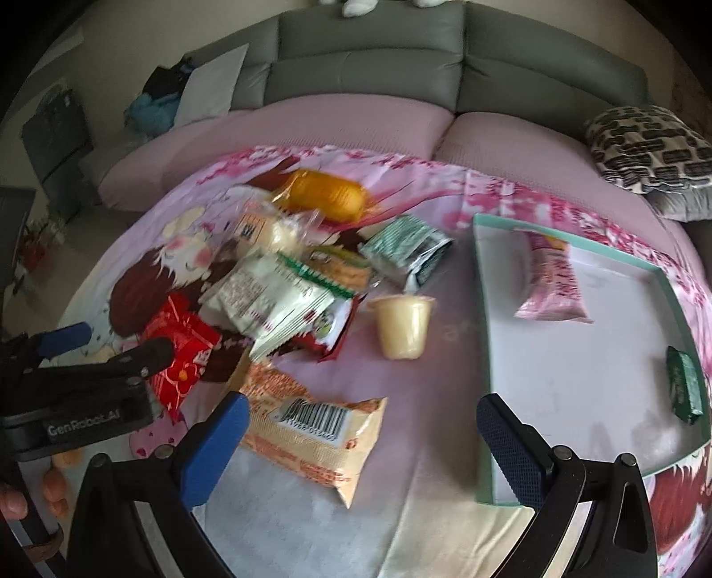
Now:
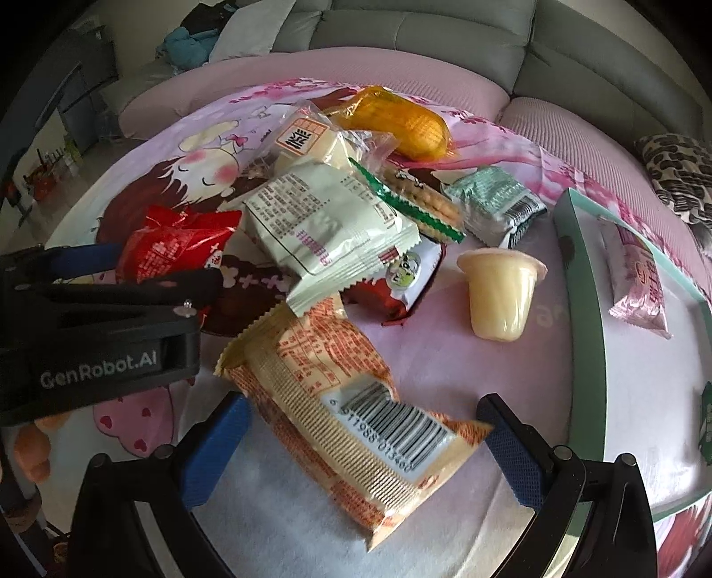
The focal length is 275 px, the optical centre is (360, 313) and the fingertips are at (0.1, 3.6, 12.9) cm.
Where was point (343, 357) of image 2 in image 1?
[277, 391]
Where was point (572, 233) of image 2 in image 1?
[474, 258]
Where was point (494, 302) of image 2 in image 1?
[390, 334]
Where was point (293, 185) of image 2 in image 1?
[245, 276]
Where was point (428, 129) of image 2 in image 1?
[347, 198]
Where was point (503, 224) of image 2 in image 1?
[405, 268]
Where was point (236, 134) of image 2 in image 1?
[205, 221]
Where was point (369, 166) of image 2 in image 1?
[301, 245]
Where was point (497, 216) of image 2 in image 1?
[400, 263]
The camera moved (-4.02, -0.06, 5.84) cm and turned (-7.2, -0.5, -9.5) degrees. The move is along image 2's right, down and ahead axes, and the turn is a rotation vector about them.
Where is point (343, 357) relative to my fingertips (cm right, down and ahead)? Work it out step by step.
Same point in image 1: (277, 391)
Lens distortion: too large to triangulate
Depth by eye ≈ 9.5 cm
Right of the camera = (x - centre x) * depth / focal length = (343 - 360) * 9.5 / 275 = -0.6 cm
Down from the camera = (y - centre y) * depth / focal length = (357 - 313) * 9.5 / 275 = 1.5 cm
Offset = (right, down, depth) - fingertips = (-0.6, 1.5, 9.5) - (0.1, 3.6, 12.9) = (-0.7, -2.1, -3.4) cm
Between the fingers? no
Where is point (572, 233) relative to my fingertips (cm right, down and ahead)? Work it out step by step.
Same point in image 1: (474, 258)
Lens distortion: too large to triangulate
Depth by eye ≈ 14.0 cm
Right of the camera ≈ 14.4 cm
Down from the camera ≈ -5.5 cm
Offset = (right, down, depth) - fingertips = (14.4, -5.5, 14.0) - (0.1, 3.6, 12.9) = (14.3, -9.1, 1.1) cm
Between the fingers? no
